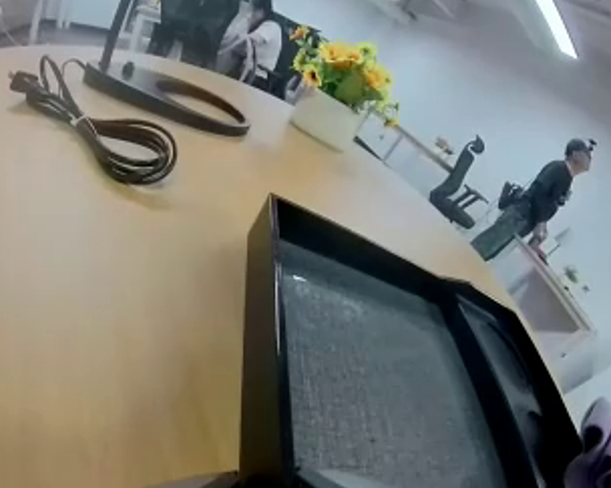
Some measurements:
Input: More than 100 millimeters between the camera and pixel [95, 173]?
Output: Yes
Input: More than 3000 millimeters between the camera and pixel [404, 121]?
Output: Yes
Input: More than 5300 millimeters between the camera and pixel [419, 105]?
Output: No
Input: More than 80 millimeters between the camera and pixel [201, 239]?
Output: Yes
